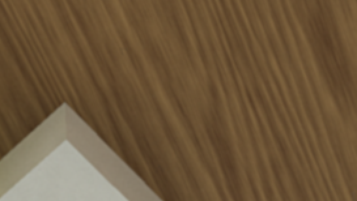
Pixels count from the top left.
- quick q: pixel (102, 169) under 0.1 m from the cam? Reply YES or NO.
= NO
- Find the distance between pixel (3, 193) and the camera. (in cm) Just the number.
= 19.9
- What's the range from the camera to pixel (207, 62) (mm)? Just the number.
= 234
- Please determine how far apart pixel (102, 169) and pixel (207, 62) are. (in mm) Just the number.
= 52
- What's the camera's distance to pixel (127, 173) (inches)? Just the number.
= 9.1
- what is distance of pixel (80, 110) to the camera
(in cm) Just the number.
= 23.1
